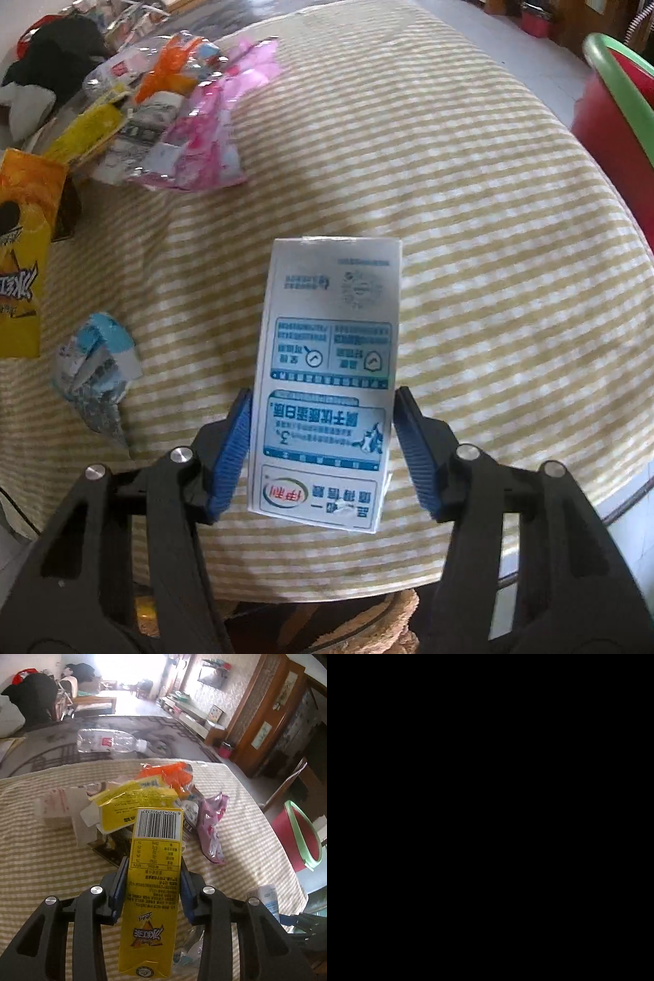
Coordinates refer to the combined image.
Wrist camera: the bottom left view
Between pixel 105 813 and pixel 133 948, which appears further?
pixel 105 813

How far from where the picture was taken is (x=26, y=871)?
0.142 metres

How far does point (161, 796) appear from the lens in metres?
0.186

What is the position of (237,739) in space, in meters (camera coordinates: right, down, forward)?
(1.239, -1.277, 2.103)

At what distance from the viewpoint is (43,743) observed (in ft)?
1.014

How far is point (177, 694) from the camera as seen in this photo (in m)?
2.791

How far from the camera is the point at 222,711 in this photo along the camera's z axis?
2.182 metres

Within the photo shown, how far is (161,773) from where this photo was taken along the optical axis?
0.876 ft

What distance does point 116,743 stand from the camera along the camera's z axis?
1.044 ft

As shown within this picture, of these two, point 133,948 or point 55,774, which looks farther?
point 55,774

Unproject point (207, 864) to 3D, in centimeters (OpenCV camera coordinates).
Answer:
(7.1, 7.5, 23.4)

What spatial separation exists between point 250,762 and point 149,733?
7.307 feet

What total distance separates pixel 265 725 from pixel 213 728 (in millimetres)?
867

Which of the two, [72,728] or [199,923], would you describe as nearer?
[199,923]

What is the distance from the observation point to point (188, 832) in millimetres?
240

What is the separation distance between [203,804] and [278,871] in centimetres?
24.9

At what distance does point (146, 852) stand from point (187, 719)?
3.134 meters

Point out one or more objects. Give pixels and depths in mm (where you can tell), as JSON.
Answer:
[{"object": "orange wrapper", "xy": [170, 775], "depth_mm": 263}, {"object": "pink wrapper", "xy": [211, 827], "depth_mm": 233}, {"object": "yellow drink carton", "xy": [153, 895], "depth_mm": 91}, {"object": "clear plastic bottle", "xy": [110, 741]}, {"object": "torn yellow box", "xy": [127, 810], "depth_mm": 173}]
